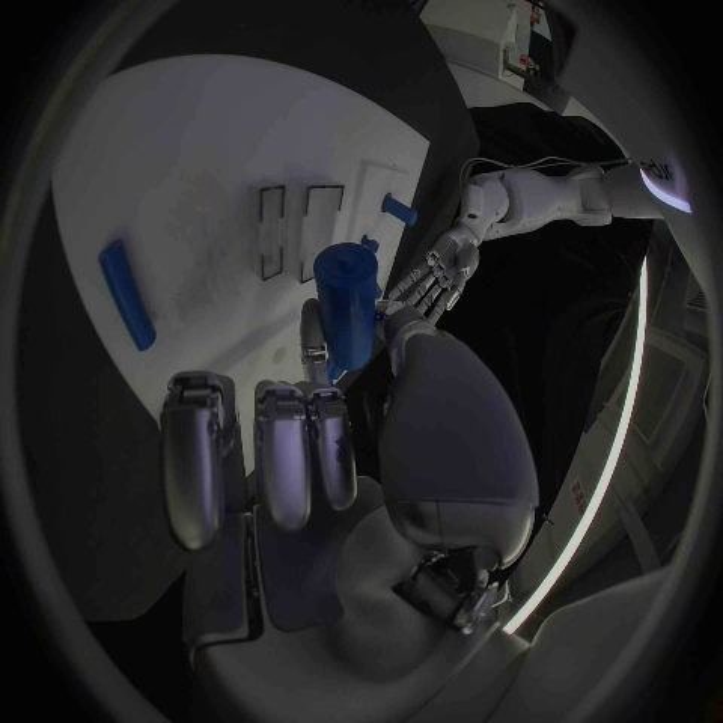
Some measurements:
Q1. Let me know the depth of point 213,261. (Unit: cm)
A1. 10.4 cm

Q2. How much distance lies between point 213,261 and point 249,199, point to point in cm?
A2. 3.9 cm

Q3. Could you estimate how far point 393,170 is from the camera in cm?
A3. 19.7 cm

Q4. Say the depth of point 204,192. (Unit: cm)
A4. 7.7 cm

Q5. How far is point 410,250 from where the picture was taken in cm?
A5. 40.7 cm

